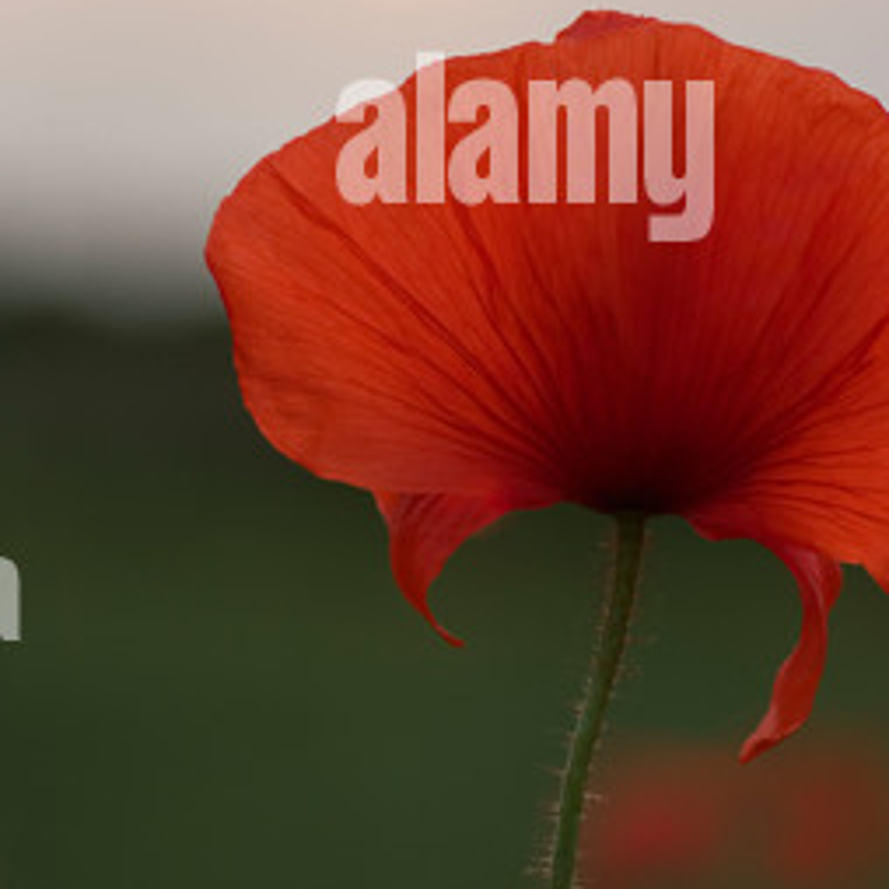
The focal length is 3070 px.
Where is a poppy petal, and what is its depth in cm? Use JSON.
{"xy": [810, 638], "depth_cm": 27.0}
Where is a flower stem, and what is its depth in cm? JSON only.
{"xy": [593, 726], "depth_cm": 24.9}
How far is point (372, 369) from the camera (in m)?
0.27
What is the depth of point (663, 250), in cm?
27.7
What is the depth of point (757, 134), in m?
0.27
